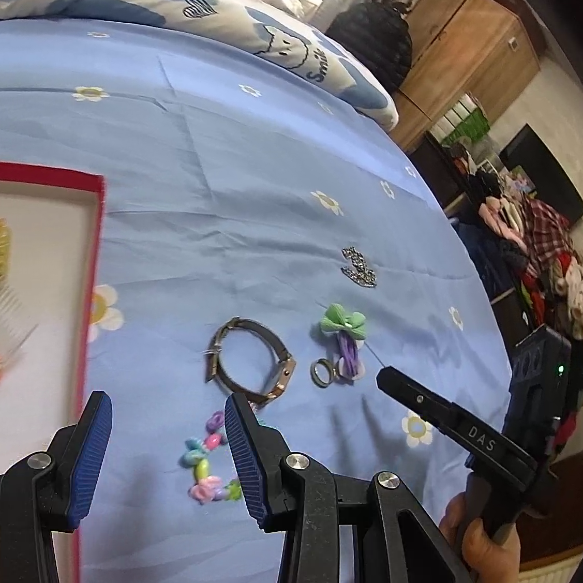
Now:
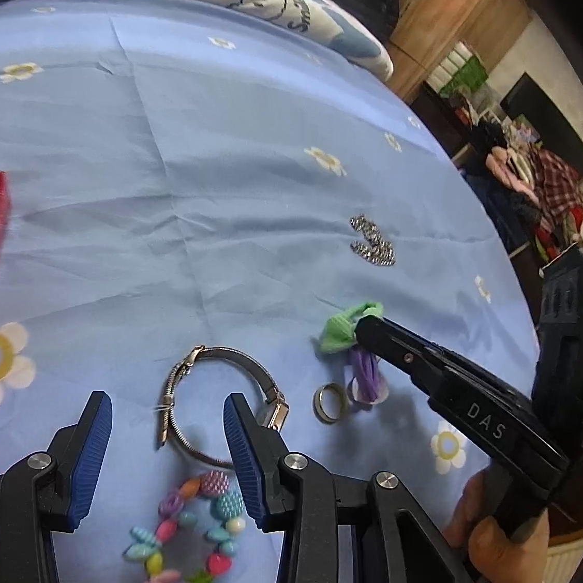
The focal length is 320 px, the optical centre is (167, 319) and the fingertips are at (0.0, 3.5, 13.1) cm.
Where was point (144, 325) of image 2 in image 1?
[198, 300]
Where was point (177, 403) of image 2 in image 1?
[222, 350]
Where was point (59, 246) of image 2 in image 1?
[135, 238]
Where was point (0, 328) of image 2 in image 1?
[96, 287]
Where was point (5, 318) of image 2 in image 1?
[100, 281]
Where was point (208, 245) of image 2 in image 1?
[240, 254]
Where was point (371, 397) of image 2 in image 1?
[353, 373]
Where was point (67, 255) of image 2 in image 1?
[142, 245]
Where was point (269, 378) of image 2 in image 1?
[282, 344]
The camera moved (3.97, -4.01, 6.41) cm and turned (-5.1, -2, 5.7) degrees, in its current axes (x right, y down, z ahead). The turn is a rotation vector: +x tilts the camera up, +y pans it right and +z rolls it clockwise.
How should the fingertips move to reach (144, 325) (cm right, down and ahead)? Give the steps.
Match in image 1: (198, 300)
Lens distortion: small
Without the rotation = (198, 300) rotated by (5.1, 2, -5.7) degrees = (206, 267)
Parallax in x = 206 - 144 = 62 px
Pixels from centre = 206 - 167 = 39 px
Depth = (focal length × move right - pixels from centre × move ahead) / parallax = (320 × 3.97 - 39 × 6.41) / 62 = (1270.4 - 249.99) / 62 = 1020.41 / 62 = 16.5 cm
Right of the camera = (x - centre x) × depth / focal length = (144 - 167) × 16.5 / 320 = -1.2 cm
Down from the camera = (y - centre y) × depth / focal length = (325 - 319) × 16.5 / 320 = 0.3 cm
Offset = (right, down, depth) - fingertips = (-1.2, 0.3, 16.5) - (0.0, 3.5, 13.1) = (-1.2, -3.2, 3.4) cm
If I closed now, would that point be between the fingertips? no
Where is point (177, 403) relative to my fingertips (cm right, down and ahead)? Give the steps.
Match in image 1: (222, 350)
Lens distortion: small
Without the rotation = (222, 350) rotated by (5.1, 2, -5.7) degrees = (235, 315)
Parallax in y = 315 - 403 = -88 px
Pixels from centre = 315 - 319 = -4 px
Depth = (focal length × move down - pixels from centre × move ahead) / parallax = (320 × (-4.01) - (-4) × 6.41) / (-88) = (-1283.2 - (-25.64)) / (-88) = -1257.56 / (-88) = 14.3 cm
Right of the camera = (x - centre x) × depth / focal length = (177 - 167) × 14.3 / 320 = 0.4 cm
Down from the camera = (y - centre y) × depth / focal length = (403 - 319) × 14.3 / 320 = 3.8 cm
Offset = (right, down, depth) - fingertips = (0.4, 3.8, 14.3) - (0.0, 3.5, 13.1) = (0.4, 0.3, 1.2) cm
If I closed now, would that point be between the fingertips? maybe
